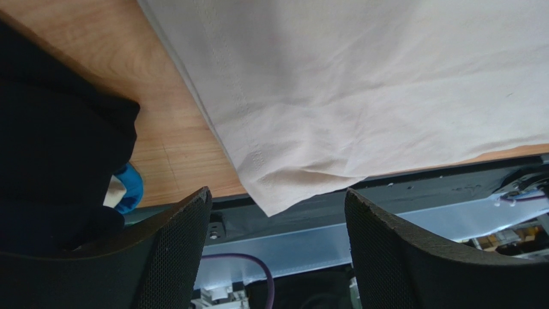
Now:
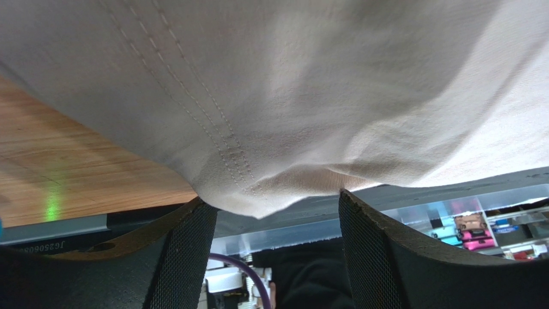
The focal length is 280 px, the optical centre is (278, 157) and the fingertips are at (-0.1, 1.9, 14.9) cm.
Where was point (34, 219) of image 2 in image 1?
[162, 199]
